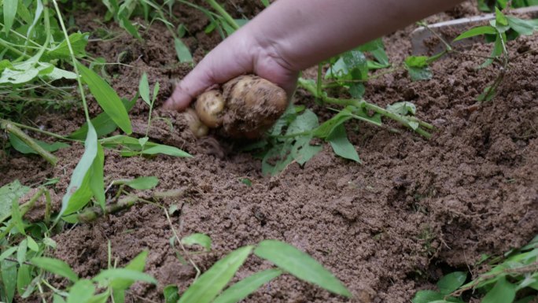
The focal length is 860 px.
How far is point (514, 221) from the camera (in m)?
0.705
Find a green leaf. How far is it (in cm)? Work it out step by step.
Position in the image: (300, 265)
Endpoints: (259, 243), (351, 293)
Apparent size = √((351 - 259)² + (293 - 243)²) = 105 px
Actual size ≈ 7.5 cm
Distance from the camera = focal length × actual size / apparent size = 860 × 7.5 / 105 = 61.4 cm
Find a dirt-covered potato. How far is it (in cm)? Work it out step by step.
Position in the image: (242, 106)
Endpoints: (197, 112), (286, 101)
Apparent size = √((286 - 197)² + (112 - 101)²) = 90 px
Actual size ≈ 9.0 cm
Distance from the camera = focal length × actual size / apparent size = 860 × 9.0 / 90 = 86.0 cm
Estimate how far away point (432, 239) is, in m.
0.744
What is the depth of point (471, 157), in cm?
79.1
